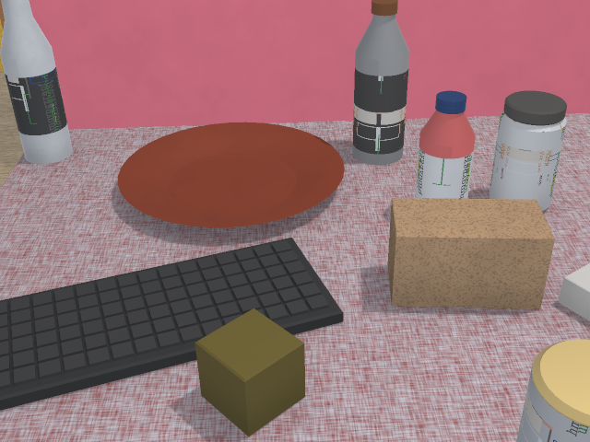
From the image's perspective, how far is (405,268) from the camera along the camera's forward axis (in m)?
0.625

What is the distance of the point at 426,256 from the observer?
61.7cm

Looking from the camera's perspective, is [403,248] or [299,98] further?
[299,98]

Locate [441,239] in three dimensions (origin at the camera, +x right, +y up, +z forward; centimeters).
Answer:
(12.4, -1.6, 60.7)

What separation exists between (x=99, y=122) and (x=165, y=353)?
0.595 m

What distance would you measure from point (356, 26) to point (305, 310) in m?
0.541

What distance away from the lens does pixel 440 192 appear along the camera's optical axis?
0.739 metres

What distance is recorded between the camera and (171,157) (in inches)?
35.17

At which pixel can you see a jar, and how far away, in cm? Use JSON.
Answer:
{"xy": [528, 146], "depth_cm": 73.1}

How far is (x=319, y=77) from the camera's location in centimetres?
105.6

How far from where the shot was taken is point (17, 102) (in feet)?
2.840

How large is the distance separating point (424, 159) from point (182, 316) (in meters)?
0.296

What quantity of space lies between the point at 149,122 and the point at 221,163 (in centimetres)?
24.7

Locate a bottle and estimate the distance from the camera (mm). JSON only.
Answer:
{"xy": [381, 88], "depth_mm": 834}

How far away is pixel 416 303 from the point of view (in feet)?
2.113

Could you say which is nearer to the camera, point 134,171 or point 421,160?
point 421,160

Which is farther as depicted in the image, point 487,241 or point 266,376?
point 487,241

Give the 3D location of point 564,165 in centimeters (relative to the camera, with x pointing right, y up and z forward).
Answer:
(33.2, 6.9, 87.7)

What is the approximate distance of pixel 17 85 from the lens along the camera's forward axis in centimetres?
85.2
